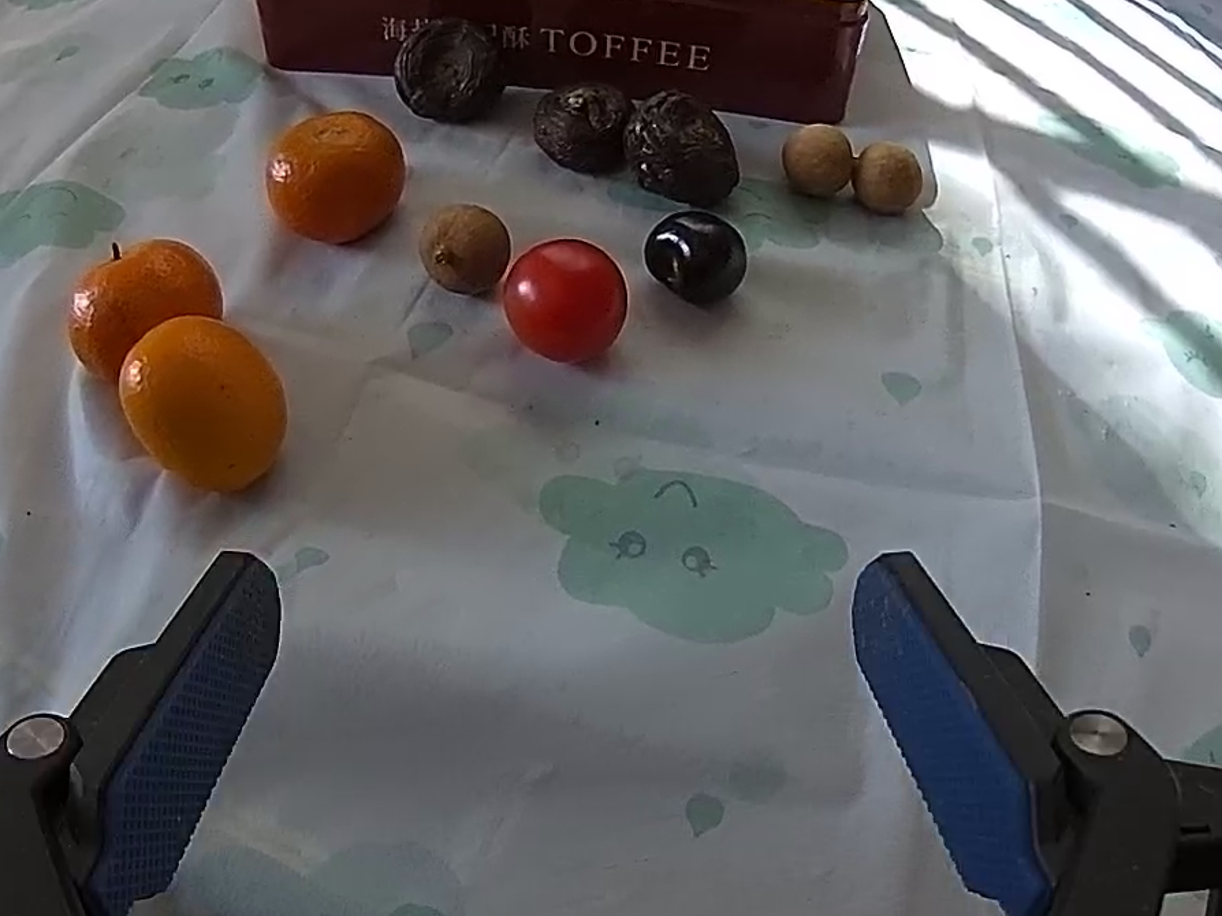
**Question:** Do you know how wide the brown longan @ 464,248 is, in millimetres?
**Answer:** 24 millimetres

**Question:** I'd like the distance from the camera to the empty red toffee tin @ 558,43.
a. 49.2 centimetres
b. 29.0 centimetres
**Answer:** b

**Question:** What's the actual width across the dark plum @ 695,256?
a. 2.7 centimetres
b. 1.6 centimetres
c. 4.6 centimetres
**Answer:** a

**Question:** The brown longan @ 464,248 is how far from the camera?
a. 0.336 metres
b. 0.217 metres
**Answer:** b

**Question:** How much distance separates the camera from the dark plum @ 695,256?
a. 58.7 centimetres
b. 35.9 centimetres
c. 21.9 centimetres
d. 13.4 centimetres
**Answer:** c

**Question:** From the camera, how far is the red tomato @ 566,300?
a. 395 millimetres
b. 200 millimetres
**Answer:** b

